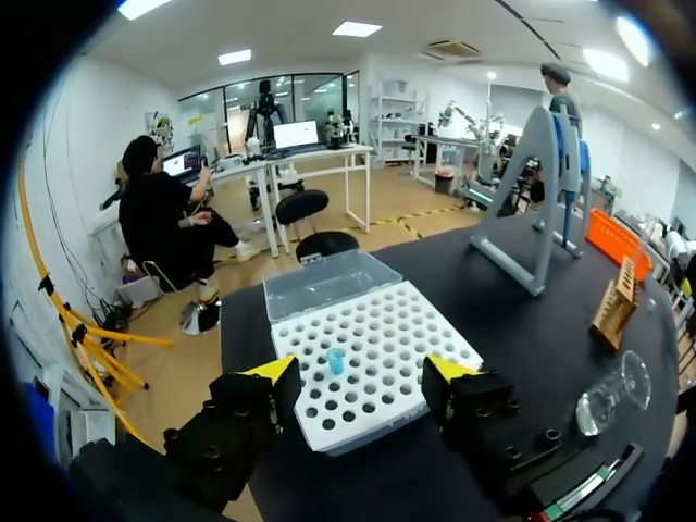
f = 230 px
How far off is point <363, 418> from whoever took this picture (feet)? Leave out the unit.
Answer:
0.4
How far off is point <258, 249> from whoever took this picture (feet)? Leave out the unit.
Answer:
5.9
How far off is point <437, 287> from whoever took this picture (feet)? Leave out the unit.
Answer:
1.0
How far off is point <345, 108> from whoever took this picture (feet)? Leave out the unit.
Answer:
15.2
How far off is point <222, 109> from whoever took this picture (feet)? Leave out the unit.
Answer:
11.5
